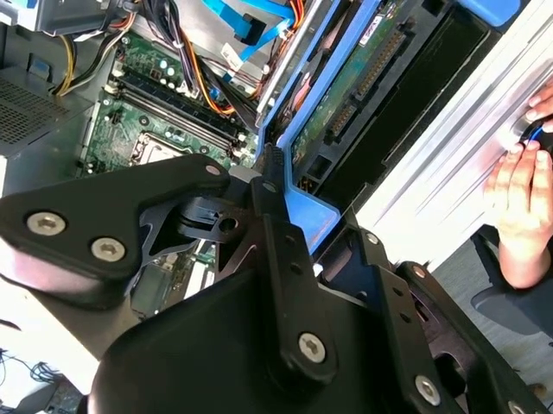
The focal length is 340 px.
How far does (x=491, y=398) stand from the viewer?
81mm

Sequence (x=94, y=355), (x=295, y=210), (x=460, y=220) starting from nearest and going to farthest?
(x=94, y=355) < (x=295, y=210) < (x=460, y=220)

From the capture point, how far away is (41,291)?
6.5 cm

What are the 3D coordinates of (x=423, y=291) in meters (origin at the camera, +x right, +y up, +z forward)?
(0.049, -0.029, 0.112)

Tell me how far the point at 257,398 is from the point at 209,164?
0.074 metres

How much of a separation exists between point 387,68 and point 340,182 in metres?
0.046

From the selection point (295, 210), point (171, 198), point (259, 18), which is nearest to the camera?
point (171, 198)

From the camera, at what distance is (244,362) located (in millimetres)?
64

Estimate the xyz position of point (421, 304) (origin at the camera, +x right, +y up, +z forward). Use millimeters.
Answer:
(48, -33, 111)

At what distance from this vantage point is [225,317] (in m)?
0.071

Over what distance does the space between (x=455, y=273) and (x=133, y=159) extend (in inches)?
66.18

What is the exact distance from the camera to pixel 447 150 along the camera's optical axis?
0.429 meters

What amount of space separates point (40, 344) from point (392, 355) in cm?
7.4

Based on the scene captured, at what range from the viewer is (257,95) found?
0.322 meters

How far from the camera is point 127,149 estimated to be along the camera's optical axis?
41.0 cm

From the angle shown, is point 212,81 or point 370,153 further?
point 212,81

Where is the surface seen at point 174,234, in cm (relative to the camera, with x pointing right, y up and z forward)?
(-3.1, -0.9, 10.6)

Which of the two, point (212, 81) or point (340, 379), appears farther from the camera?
point (212, 81)

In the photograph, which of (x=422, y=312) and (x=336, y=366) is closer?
(x=336, y=366)

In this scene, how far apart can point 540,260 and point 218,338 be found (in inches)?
26.40

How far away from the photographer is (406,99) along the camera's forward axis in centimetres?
12.5

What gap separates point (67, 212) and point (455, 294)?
1.981m

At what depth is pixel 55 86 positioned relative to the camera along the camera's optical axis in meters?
0.375
